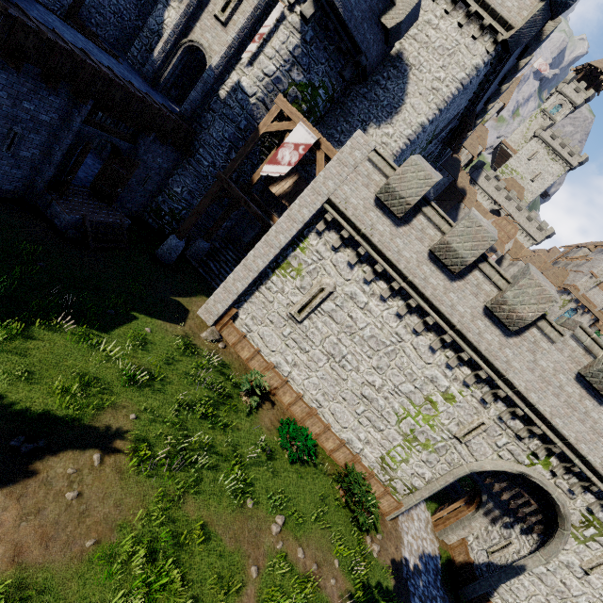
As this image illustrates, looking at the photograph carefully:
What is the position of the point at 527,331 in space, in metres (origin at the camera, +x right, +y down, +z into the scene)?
(8.56, 1.13, 11.44)

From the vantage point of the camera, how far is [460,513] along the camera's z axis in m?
16.4

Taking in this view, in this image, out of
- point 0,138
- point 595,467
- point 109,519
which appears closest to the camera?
point 109,519

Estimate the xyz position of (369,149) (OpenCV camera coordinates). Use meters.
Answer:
(2.67, -5.94, 11.77)

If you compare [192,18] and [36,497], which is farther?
[192,18]

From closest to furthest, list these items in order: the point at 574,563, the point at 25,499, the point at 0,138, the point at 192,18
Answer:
the point at 25,499, the point at 0,138, the point at 574,563, the point at 192,18

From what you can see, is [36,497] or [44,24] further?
[44,24]

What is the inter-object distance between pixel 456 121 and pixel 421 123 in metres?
9.06

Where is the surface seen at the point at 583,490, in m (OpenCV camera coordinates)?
(11.37, 7.61, 12.15)

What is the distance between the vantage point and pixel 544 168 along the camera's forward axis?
65062 mm

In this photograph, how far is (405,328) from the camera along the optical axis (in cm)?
1300

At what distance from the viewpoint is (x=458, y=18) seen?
15734 mm

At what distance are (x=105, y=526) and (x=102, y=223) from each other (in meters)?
11.6

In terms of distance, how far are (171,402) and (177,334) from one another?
11.2ft

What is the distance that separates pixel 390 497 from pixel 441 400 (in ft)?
17.6

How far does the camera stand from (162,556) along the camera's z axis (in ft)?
23.4

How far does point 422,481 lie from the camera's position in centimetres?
1388

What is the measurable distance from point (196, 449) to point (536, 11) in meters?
24.2

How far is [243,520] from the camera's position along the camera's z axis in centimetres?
920

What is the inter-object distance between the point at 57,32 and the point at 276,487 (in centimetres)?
1666

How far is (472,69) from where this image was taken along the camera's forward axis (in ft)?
52.5

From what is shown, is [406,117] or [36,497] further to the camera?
[406,117]

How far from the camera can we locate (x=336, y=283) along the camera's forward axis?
13.4 metres
